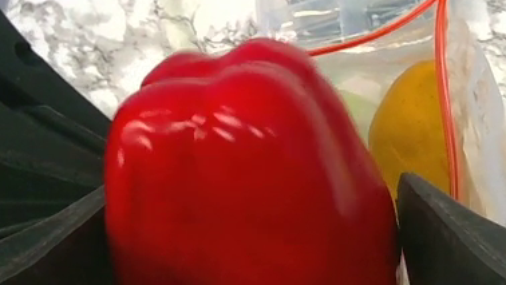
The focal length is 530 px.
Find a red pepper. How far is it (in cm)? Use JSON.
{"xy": [252, 222], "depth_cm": 10.6}
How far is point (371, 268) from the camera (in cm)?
11.6
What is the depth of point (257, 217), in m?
0.105
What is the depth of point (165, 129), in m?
0.103
